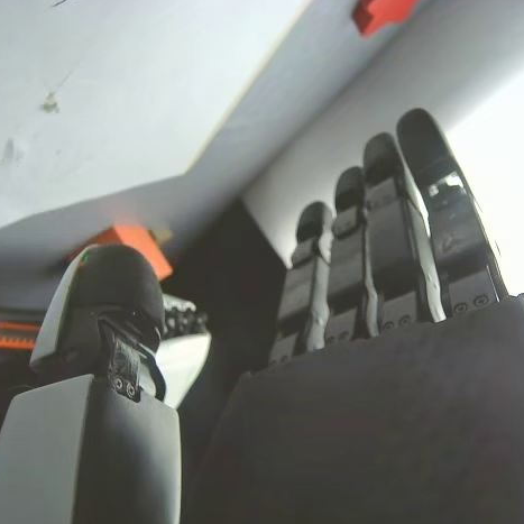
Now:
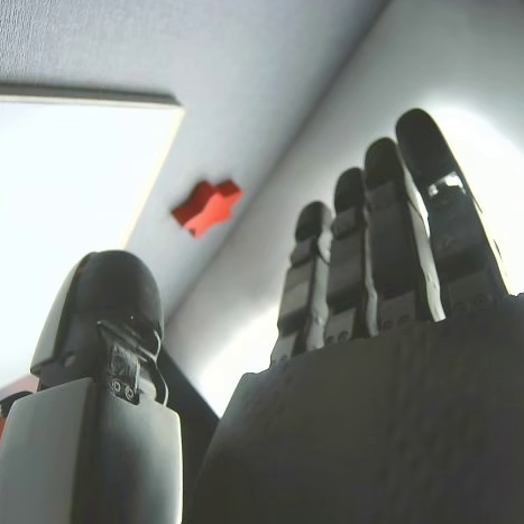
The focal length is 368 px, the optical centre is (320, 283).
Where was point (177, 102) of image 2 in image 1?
out of view
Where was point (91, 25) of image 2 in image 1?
out of view
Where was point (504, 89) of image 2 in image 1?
out of view
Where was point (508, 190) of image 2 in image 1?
out of view
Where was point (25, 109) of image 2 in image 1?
out of view
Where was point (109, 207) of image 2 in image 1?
out of view
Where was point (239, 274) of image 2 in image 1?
[360, 114]
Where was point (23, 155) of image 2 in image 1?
out of view
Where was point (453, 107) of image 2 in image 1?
out of view
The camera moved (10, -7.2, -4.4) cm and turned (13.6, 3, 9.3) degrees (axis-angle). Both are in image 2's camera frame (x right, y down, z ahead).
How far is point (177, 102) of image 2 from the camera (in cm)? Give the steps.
Match in image 1: out of view, so can't triangulate
Estimated depth ≈ 21.5 cm
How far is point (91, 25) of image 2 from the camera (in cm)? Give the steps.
Match in image 1: out of view, so can't triangulate
Estimated depth ≈ 14.9 cm
